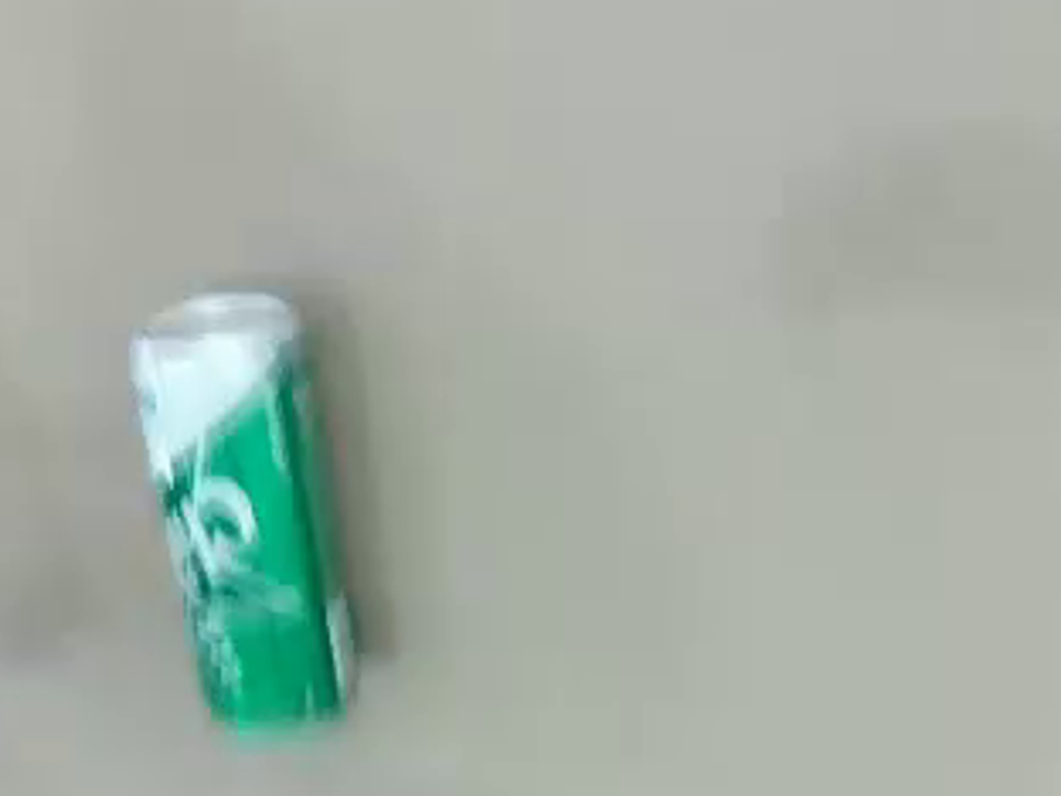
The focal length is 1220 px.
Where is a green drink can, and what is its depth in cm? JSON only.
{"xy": [219, 365], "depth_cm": 33.2}
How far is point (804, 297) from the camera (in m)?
0.302
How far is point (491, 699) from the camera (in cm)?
41.0
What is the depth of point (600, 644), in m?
0.380
